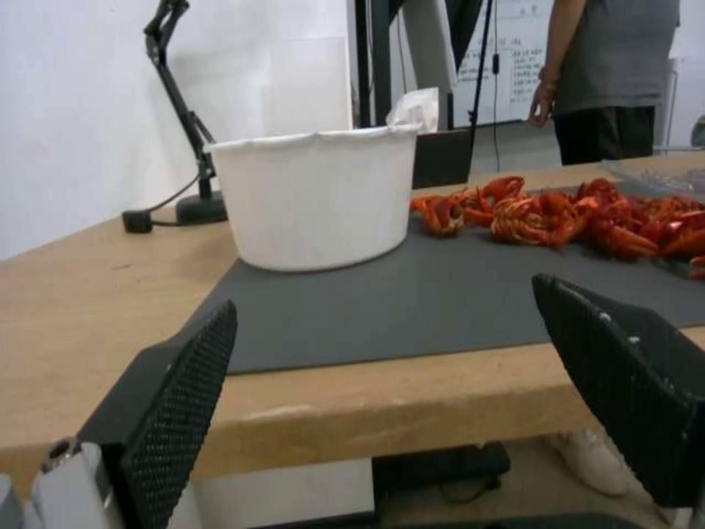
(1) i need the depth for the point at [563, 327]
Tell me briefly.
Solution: Somewhere near 4.0 in.
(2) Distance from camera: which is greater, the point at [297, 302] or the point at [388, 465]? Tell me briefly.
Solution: The point at [388, 465] is the farther one.
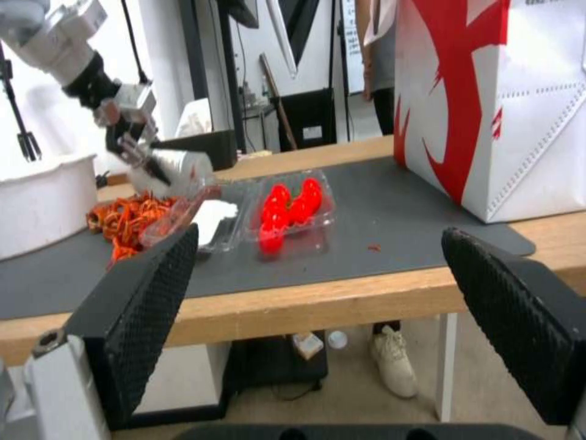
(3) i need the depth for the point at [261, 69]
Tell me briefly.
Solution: Somewhere near 102.7 in.
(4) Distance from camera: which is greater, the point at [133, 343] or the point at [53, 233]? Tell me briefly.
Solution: The point at [53, 233] is the farther one.
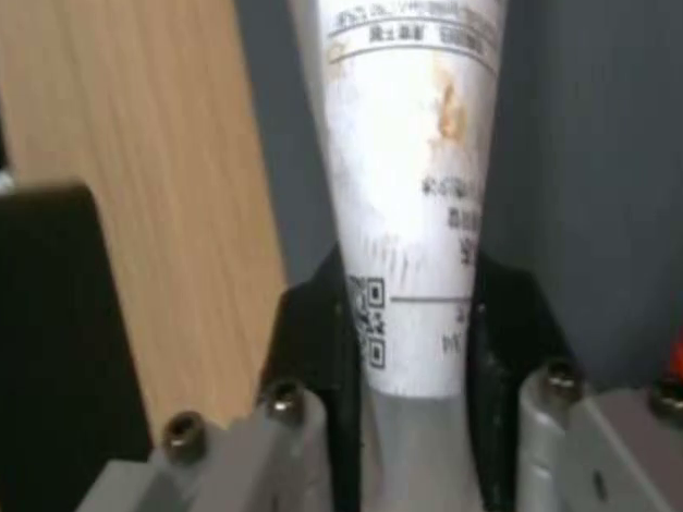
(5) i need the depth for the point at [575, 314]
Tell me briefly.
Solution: Somewhere near 6.4 in.
